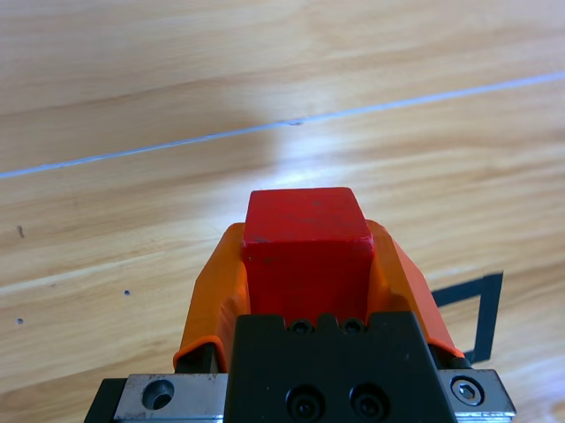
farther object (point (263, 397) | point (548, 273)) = point (548, 273)
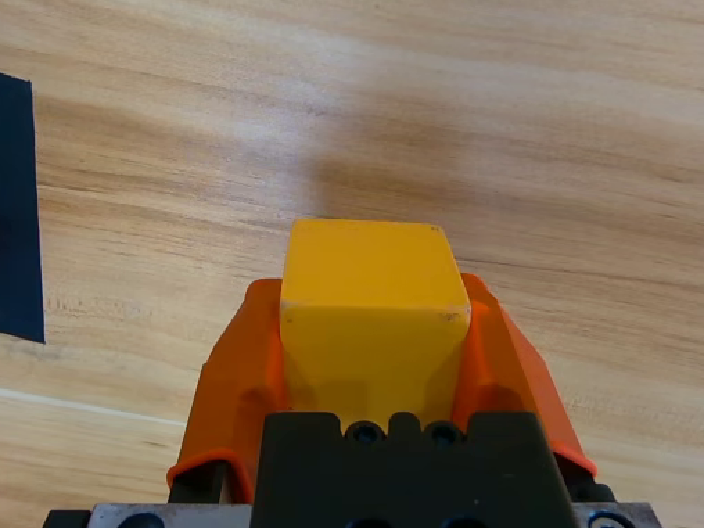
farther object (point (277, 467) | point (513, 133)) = point (513, 133)
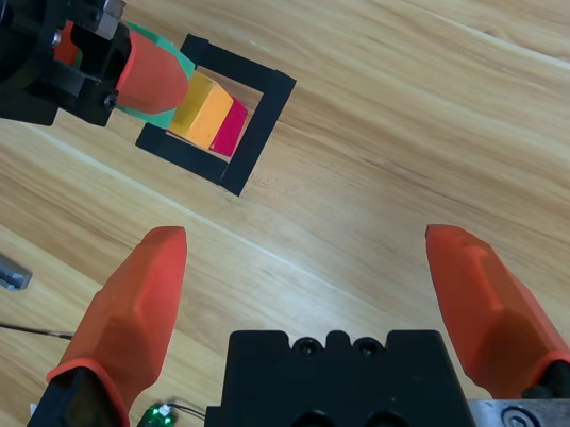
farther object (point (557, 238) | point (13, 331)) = point (13, 331)
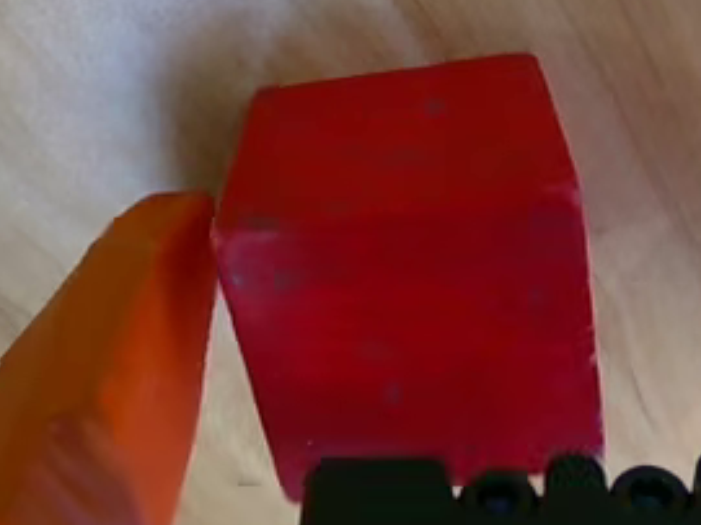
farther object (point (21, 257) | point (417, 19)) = point (21, 257)
